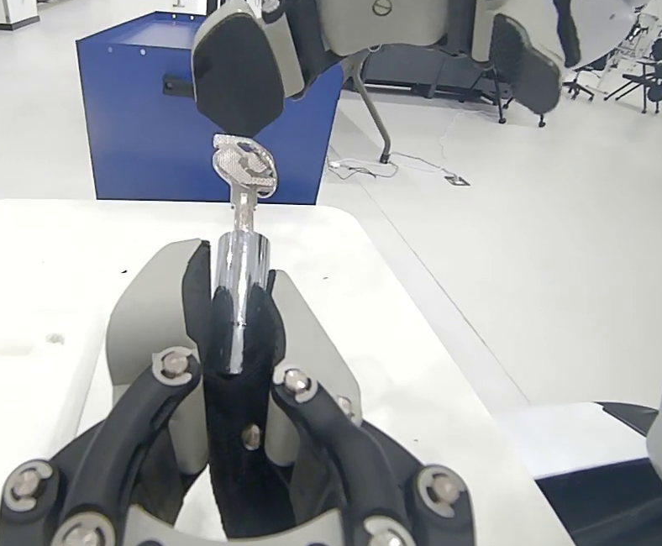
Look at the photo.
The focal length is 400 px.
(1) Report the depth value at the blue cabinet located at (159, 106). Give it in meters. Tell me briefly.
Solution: Close to 0.589 m.
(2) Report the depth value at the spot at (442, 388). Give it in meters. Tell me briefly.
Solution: Close to 0.425 m.
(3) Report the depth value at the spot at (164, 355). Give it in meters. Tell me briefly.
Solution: Close to 0.081 m.
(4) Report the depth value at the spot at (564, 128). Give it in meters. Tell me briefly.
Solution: Close to 4.349 m.
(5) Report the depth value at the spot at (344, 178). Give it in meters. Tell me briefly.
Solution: Close to 2.454 m.
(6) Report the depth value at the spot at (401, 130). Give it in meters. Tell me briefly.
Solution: Close to 3.455 m.
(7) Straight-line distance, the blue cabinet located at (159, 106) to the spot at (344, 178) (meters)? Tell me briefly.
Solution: Approximately 1.918 m.
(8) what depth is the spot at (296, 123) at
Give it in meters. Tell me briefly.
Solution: It's roughly 0.655 m from the lens.
